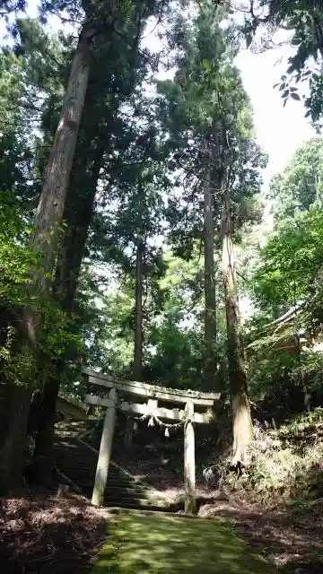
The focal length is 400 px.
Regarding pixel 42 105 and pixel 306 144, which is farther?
pixel 306 144

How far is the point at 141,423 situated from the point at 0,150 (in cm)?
1041

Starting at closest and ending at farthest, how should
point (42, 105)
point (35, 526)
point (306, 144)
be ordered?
point (35, 526)
point (42, 105)
point (306, 144)

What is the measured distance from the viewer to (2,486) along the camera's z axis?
5.75 m

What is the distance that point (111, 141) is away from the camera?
11836 millimetres

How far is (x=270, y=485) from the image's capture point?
7.57 meters

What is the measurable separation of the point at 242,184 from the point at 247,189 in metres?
0.28

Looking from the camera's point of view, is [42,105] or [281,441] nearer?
[281,441]

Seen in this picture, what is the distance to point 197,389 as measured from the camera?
516 inches

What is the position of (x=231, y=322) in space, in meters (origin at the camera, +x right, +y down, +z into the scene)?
(1.70, 0.85, 9.59)

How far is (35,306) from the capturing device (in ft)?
17.8

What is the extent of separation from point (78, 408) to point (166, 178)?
40.7 feet

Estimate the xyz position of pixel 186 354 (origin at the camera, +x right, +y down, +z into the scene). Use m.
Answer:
(0.88, 2.43, 14.27)

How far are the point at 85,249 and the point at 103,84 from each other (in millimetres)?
5119

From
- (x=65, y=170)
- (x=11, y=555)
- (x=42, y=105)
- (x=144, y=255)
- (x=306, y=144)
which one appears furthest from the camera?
(x=306, y=144)

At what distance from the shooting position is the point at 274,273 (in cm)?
921

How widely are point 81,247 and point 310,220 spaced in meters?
6.05

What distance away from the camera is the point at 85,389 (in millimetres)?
17625

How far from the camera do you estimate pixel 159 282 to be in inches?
660

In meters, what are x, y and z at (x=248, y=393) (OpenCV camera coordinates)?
(2.21, 2.69, 10.08)

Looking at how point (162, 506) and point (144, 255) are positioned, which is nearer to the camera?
point (162, 506)

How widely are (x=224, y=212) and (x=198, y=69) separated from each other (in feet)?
18.2

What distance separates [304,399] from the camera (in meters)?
9.52
